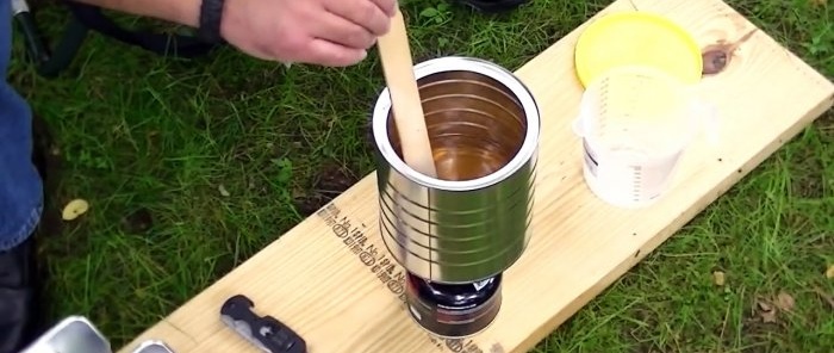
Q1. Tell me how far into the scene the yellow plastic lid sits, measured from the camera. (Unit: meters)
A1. 2.08 meters.

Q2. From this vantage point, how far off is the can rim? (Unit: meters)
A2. 1.71 meters.

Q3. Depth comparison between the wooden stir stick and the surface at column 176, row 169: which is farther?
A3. The surface at column 176, row 169.

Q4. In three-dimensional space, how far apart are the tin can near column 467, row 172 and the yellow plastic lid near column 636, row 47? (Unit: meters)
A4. 0.39 meters.

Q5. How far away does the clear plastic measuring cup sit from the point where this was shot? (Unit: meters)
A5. 2.01 meters.

